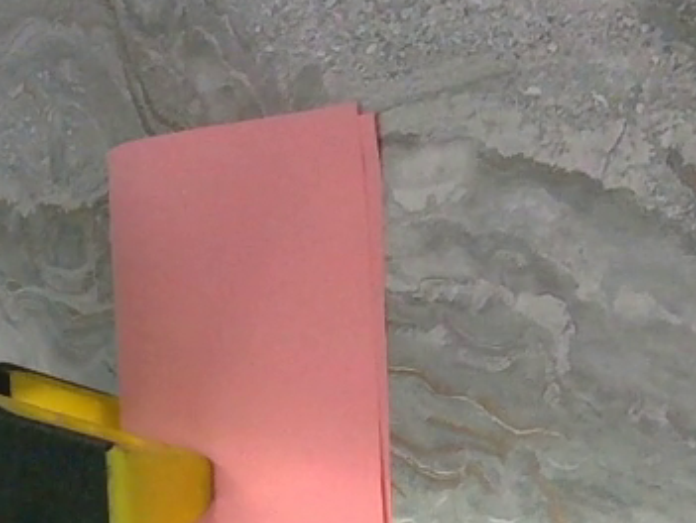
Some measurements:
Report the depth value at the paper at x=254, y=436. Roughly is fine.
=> approximately 21 cm
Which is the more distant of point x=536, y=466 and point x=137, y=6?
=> point x=137, y=6
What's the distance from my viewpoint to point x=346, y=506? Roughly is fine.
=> approximately 20 cm
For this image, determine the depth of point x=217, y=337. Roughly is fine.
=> approximately 22 cm
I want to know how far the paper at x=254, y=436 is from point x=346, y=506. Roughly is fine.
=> approximately 3 cm
